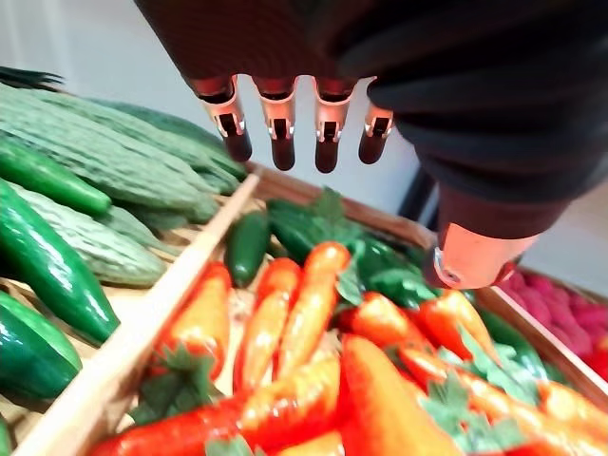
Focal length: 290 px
**Question:** Is distance camera to the wooden divider located at (143, 332) smaller than 0.07 m? Answer yes or no.
**Answer:** No.

**Question:** What is the distance between the camera and the spot at (68, 420)? Round it. Tell me briefly.
**Answer:** Looks like 0.09 m.

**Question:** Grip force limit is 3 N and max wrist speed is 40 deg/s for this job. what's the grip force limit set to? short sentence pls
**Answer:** The grip force limit is 3 N.

**Question:** What distance is the spot at (57, 415) from the camera at? Round it. Tell me briefly.
**Answer:** I'd say 0.09 m.

**Question:** Work out how far the spot at (35, 116) is from the camera's viewpoint. Round it. Tell me briefly.
**Answer:** Estimated at 0.21 m.

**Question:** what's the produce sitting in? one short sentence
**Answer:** It's sitting in wooden-framed bins split into sections.

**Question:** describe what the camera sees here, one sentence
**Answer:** A black robotic hand with lit fingertips hangs over wooden bins of shiny red-orange, pepper-like produce and long green vegetables, with something pinkish-red off to the right.

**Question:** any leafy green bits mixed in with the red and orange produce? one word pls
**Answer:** Yes

